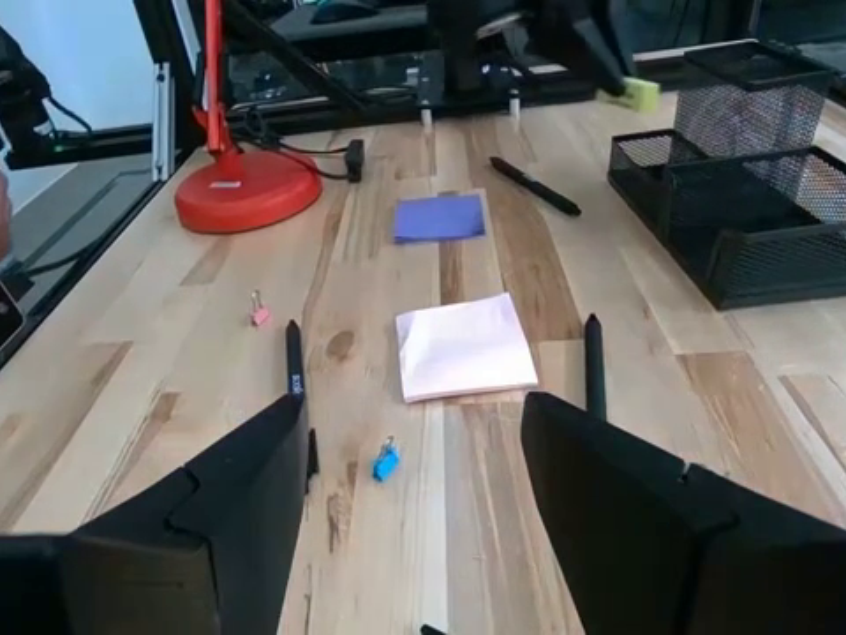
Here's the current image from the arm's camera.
If the right half of the photo were blacked out, could you still see the pink clip at (259,314)? Format: JSON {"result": "yes"}
After giving the photo a quarter turn to the left, is the gripper above or below the pink clip at (259,314)? Format: JSON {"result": "above"}
